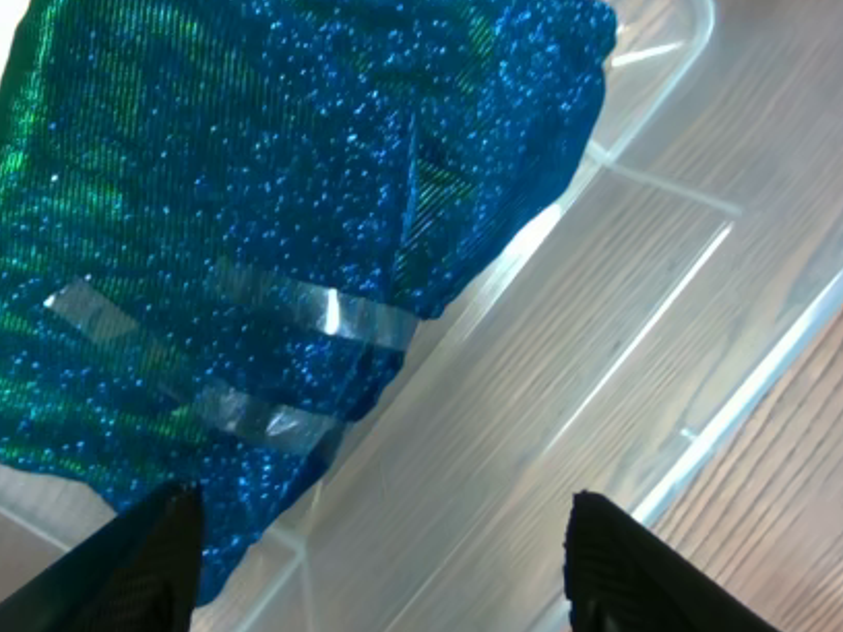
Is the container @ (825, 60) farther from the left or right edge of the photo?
left
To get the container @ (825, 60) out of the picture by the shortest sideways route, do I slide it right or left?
right
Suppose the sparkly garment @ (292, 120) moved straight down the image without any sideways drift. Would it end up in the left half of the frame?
yes
